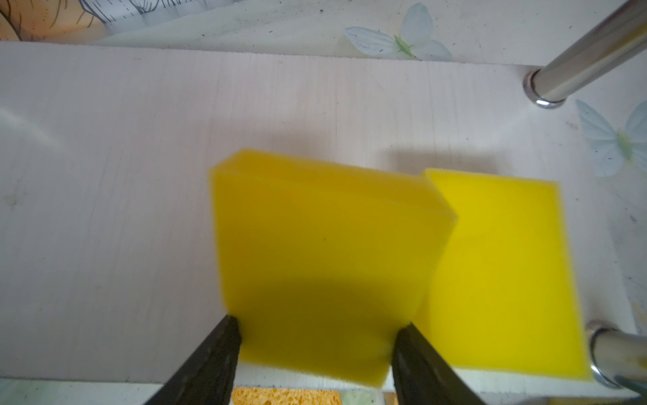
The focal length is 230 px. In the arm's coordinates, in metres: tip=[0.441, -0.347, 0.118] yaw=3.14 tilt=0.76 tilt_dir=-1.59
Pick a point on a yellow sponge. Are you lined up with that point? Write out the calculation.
Yellow sponge: at (326, 245)
Spot straight below the gripper: (313, 326)
Offset right in the image ≈ 0.004 m
Offset up in the image ≈ 0.027 m
Image right, in the arm's axes = (cos(yaw), sin(yaw)) = (cos(3.14), sin(3.14)) = (-1.000, 0.002)
Image up, in the arm's axes = (-sin(yaw), cos(yaw)) = (-0.002, -1.000)
Move = offset right × image right + offset up × image up = 0.004 × (-1.000, 0.002) + 0.027 × (-0.002, -1.000) = (-0.004, -0.027) m
New position = tip + move = (0.441, -0.347) + (-0.004, -0.027) = (0.437, -0.374) m
Distance to move = √((-0.004)² + (-0.027)²) = 0.027 m
Lined up (within 0.02 m)? 0.027 ≥ 0.02, so no
